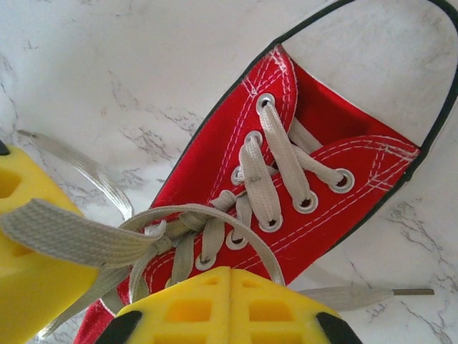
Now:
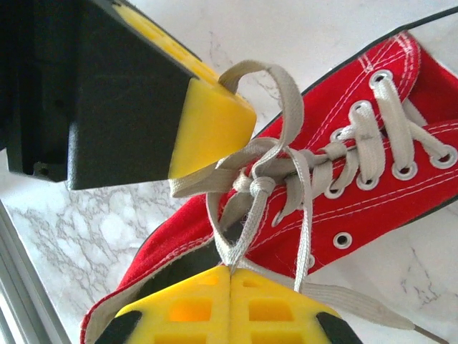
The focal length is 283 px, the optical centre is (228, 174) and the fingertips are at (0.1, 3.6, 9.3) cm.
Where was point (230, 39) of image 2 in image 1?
[130, 76]
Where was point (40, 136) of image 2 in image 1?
out of view
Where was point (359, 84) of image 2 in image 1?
[248, 112]
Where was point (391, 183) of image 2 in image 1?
[297, 218]
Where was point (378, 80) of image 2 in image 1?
[263, 106]
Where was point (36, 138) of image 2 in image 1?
out of view
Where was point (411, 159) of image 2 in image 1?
[308, 191]
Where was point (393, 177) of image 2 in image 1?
[296, 212]
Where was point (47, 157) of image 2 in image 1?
out of view
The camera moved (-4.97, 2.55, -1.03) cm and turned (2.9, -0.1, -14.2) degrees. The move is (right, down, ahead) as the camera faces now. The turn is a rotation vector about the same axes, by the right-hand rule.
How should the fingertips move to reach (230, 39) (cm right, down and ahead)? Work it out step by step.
Same point in image 1: (130, 76)
Lens distortion: small
With the camera's turn undone = (130, 76) rotated by (-2.9, 0.1, 14.2) degrees = (157, 71)
Disparity in x = 157 - 230 = -73 px
Pixels from centre = 157 - 228 = -71 px
Depth = (focal length × move right - pixels from centre × move ahead) / disparity = (283 × (-4.97) - (-71) × (-1.03)) / (-73) = (-1406.51 - 73.13) / (-73) = -1479.64 / (-73) = 20.3 cm
Right of the camera = (x - centre x) × depth / focal length = (230 - 228) × 20.3 / 283 = 0.1 cm
Down from the camera = (y - centre y) × depth / focal length = (39 - 174) × 20.3 / 283 = -9.7 cm
Offset = (right, down, depth) - fingertips = (0.1, -9.7, 20.3) - (0.1, 3.6, 9.3) = (0.0, -13.3, 11.0) cm
If I closed now, would that point be between the fingertips? no
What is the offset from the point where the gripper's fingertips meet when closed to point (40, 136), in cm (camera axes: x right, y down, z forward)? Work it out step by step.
Same point in image 1: out of view, so can't triangulate
Estimated depth ≈ 9.1 cm
Right of the camera = (x - centre x) × depth / focal length = (40 - 228) × 9.1 / 283 = -6.0 cm
Down from the camera = (y - centre y) × depth / focal length = (136 - 174) × 9.1 / 283 = -1.2 cm
Offset = (right, down, depth) - fingertips = (-6.0, -1.2, 9.1) - (0.1, 3.6, 9.3) = (-6.1, -4.8, -0.2) cm
If I closed now, would that point be between the fingertips? no
